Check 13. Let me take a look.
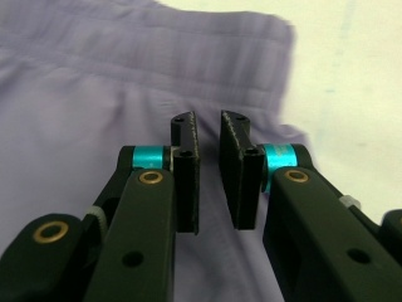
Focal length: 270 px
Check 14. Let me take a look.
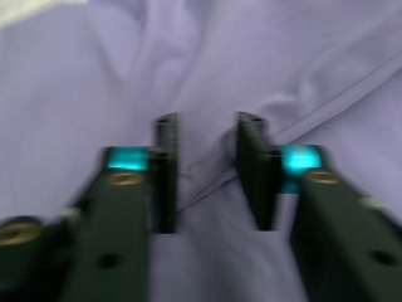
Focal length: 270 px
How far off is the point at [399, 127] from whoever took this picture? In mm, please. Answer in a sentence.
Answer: The z-distance from the camera to the point at [399, 127] is 136 mm.
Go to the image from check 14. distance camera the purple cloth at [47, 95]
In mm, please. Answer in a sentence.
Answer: The camera sees the purple cloth at [47, 95] at a depth of 167 mm.
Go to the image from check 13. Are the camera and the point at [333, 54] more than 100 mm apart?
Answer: Yes.
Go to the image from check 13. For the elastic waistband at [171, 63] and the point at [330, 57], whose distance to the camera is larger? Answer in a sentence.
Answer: Depth comparison of the elastic waistband at [171, 63] and the point at [330, 57]: the farther is the point at [330, 57].
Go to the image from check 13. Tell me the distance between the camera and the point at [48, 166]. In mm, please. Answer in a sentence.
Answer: From the lens, the point at [48, 166] is about 100 mm away.
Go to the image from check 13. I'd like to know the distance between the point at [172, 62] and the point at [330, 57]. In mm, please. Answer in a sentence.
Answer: As the crow flies, the point at [172, 62] to the point at [330, 57] is 79 mm.
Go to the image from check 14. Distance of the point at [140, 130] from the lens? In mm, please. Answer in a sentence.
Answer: From the lens, the point at [140, 130] is about 148 mm away.
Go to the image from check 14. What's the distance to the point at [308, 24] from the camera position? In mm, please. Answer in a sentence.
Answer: The point at [308, 24] has a depth from the camera of 162 mm.
